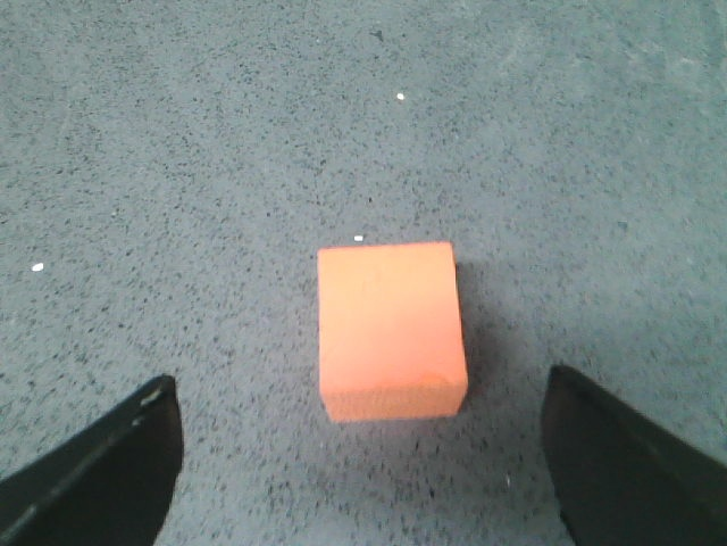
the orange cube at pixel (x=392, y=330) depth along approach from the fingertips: 0.11 metres
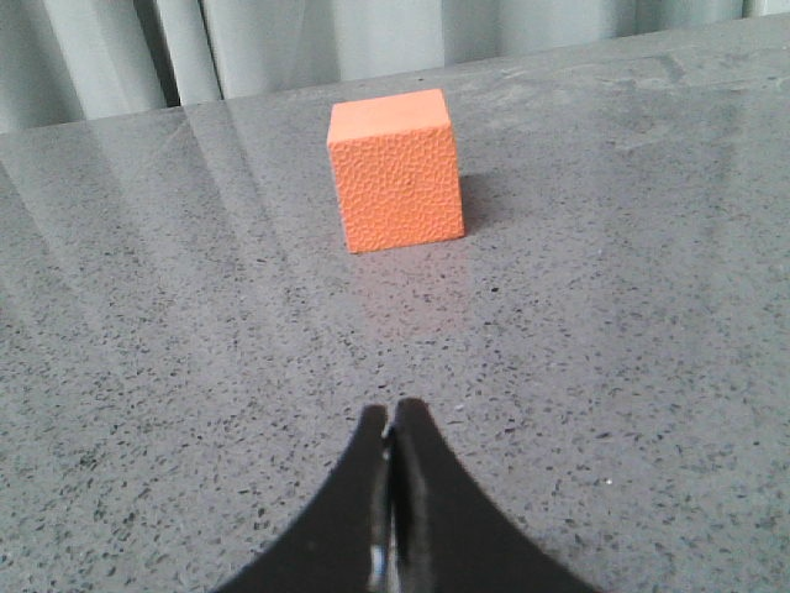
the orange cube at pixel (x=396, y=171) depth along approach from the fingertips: 0.19 metres
